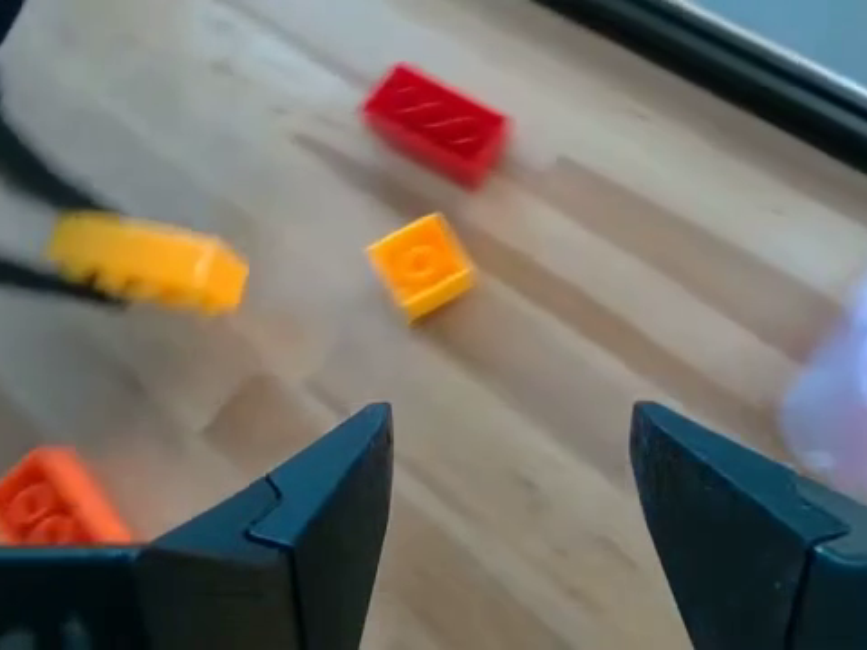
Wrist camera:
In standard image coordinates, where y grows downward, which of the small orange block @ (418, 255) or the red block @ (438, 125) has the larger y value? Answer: the small orange block
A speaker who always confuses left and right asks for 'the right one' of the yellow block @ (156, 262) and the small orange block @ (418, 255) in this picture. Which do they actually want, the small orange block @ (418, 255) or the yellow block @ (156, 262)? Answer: the yellow block
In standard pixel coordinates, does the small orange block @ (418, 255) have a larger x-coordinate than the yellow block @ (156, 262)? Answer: yes
